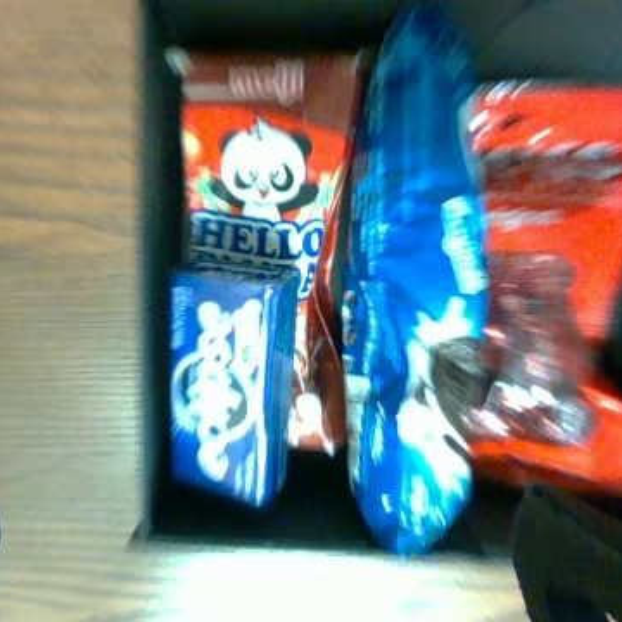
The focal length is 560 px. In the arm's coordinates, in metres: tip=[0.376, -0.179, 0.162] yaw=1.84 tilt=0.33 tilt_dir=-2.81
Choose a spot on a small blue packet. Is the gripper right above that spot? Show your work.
Small blue packet: pixel (232, 329)
Going straight down, the gripper lands at: (252, 385)
Error right in the image ≈ -0.006 m
Error up in the image ≈ 0.018 m
Image right, in the arm's axes = (cos(yaw), sin(yaw)) = (cos(1.84), sin(1.84)) = (-0.266, 0.964)
Image up, in the arm's axes = (-sin(yaw), cos(yaw)) = (-0.964, -0.266)
Move = error right × image right + error up × image up = -0.006 × (-0.266, 0.964) + 0.018 × (-0.964, -0.266) = (-0.016, -0.011) m
Goal = tip + move = (0.376, -0.179) + (-0.016, -0.011) = (0.360, -0.190) m
Length of the move = √((-0.016)² + (-0.011)²) = 0.019 m
Lined up (within 0.02 m)? 0.019 < 0.02, so yes
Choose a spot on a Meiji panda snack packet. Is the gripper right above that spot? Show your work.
Meiji panda snack packet: pixel (270, 104)
Going straight down, the gripper lands at: (252, 385)
Error right in the image ≈ 0.005 m
Error up in the image ≈ 0.089 m
Image right, in the arm's axes = (cos(yaw), sin(yaw)) = (cos(1.84), sin(1.84)) = (-0.266, 0.964)
Image up, in the arm's axes = (-sin(yaw), cos(yaw)) = (-0.964, -0.266)
Move = error right × image right + error up × image up = 0.005 × (-0.266, 0.964) + 0.089 × (-0.964, -0.266) = (-0.087, -0.019) m
Goal = tip + move = (0.376, -0.179) + (-0.087, -0.019) = (0.289, -0.198) m
Length of the move = √((-0.087)² + (-0.019)²) = 0.089 m
Lined up (within 0.02 m)? 0.089 ≥ 0.02, so no
